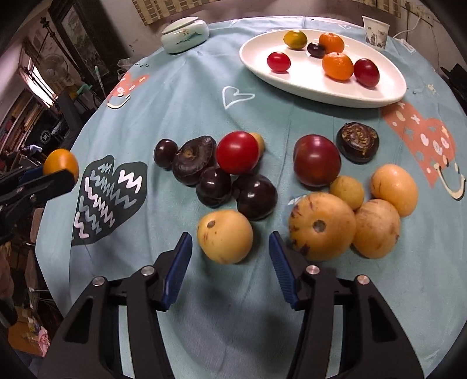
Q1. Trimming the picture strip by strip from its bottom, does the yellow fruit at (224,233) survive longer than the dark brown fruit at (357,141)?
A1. No

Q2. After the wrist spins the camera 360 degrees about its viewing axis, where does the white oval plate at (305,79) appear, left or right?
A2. Right

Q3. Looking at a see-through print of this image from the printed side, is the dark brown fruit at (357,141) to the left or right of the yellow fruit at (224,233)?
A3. Right

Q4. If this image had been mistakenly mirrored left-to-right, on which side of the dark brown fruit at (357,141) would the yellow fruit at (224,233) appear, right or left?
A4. Right

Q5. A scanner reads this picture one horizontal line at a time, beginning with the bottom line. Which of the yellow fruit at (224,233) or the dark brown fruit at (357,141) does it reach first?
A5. The yellow fruit

